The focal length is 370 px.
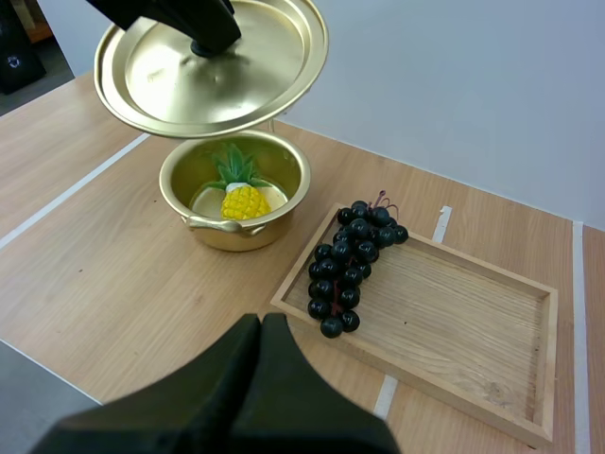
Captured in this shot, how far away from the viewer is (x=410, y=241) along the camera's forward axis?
1.411 ft

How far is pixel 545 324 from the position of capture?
366 millimetres

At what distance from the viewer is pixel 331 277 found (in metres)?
0.361

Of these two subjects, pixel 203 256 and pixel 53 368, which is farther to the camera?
pixel 203 256

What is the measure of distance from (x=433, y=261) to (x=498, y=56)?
0.780 feet

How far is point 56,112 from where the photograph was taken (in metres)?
0.593

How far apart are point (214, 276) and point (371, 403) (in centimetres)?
20.6

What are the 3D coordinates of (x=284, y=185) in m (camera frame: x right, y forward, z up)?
(-0.027, 0.472, 0.057)

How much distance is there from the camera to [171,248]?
1.406 ft

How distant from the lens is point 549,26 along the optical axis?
14.29 inches

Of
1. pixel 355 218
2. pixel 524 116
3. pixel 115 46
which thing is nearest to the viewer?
pixel 115 46

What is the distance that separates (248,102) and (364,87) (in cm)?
29.3

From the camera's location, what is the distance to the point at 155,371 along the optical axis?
1.103 feet

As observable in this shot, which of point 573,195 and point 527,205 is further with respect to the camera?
point 527,205

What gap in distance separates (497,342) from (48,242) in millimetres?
503

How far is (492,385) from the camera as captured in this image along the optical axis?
0.335 metres

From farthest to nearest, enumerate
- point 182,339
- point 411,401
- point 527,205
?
point 527,205 > point 182,339 > point 411,401

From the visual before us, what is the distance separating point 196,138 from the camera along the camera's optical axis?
24.3cm

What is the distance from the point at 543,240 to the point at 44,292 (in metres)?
0.585

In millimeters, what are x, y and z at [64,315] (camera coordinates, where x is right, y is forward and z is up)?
(-242, 367, -86)

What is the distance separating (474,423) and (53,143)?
64.1 centimetres

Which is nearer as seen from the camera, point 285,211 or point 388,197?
point 285,211

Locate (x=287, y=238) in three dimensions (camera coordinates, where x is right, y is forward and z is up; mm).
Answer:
(-21, 447, -11)
